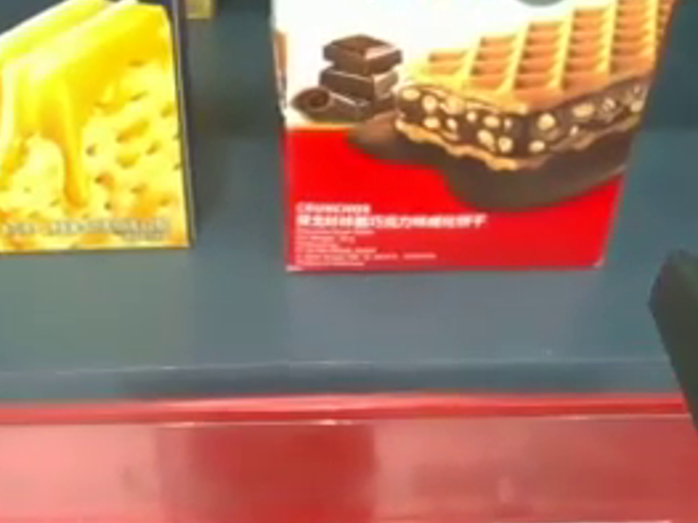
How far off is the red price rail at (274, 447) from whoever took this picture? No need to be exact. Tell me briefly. Estimated at 9 inches.
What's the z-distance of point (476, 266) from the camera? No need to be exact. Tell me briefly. Close to 11 inches.
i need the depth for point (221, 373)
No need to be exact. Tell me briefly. About 9 inches from the camera.
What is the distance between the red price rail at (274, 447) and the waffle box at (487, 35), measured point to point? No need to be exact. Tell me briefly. Approximately 5 inches.
